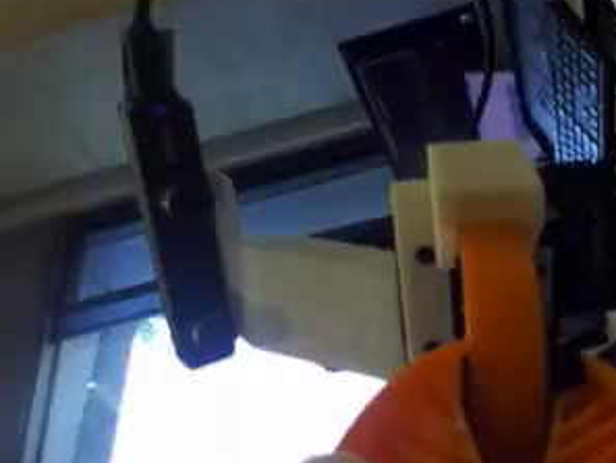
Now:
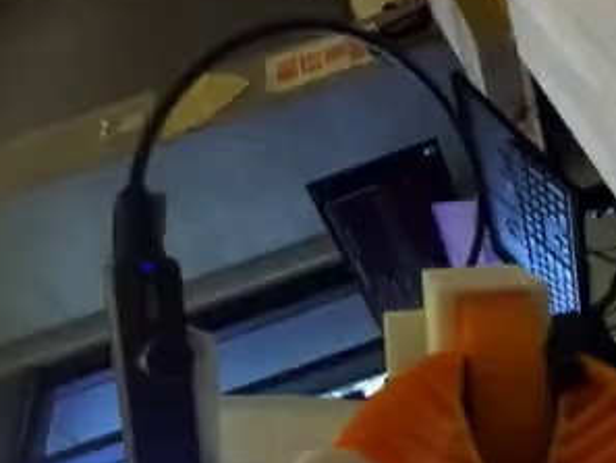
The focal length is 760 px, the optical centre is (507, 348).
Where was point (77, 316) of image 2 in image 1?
[108, 165]
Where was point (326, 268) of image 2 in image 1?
[356, 136]
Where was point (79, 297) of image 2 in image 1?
[106, 145]
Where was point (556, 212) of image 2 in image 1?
[588, 82]
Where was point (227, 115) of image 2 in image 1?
out of view
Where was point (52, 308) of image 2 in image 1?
[82, 157]
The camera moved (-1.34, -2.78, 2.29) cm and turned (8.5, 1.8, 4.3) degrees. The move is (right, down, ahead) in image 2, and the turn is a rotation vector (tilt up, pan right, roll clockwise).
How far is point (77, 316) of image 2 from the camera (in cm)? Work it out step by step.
Match in image 1: (108, 165)
Lens distortion: small
Corrected for the turn = (108, 165) rotated by (-8.5, -1.8, -4.3) degrees = (78, 310)
Parallax in y = 310 - 316 = -6 px, too small to triangulate
Estimated depth ≈ 408.8 cm
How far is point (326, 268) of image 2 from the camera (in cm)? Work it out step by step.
Match in image 1: (356, 136)
Lens distortion: small
Corrected for the turn = (356, 136) rotated by (-8.5, -1.8, -4.3) degrees = (325, 265)
Parallax in y = 265 - 268 = -3 px, too small to triangulate
Estimated depth ≈ 414.6 cm
